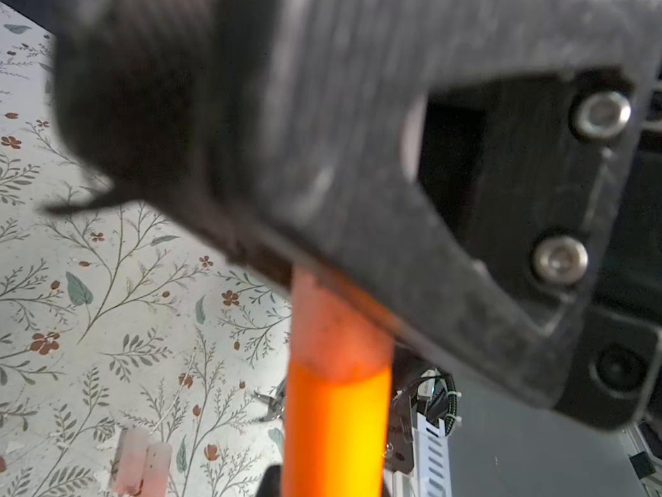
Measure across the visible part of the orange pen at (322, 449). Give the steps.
Actual size ≈ 1.5 cm
Endpoints: (284, 447), (384, 453)
Size in the image = √((384 - 284)² + (453 - 447)²) = 100 px
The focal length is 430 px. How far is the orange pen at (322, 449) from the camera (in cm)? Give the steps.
Distance = focal length · actual size / size in the image = 430 · 1.5 / 100 = 6.5 cm
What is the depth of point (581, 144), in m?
0.07
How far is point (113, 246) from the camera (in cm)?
39.8
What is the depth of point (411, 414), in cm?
46.4
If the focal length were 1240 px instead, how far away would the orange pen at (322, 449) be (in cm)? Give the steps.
Distance = focal length · actual size / size in the image = 1240 · 1.5 / 100 = 18.6 cm
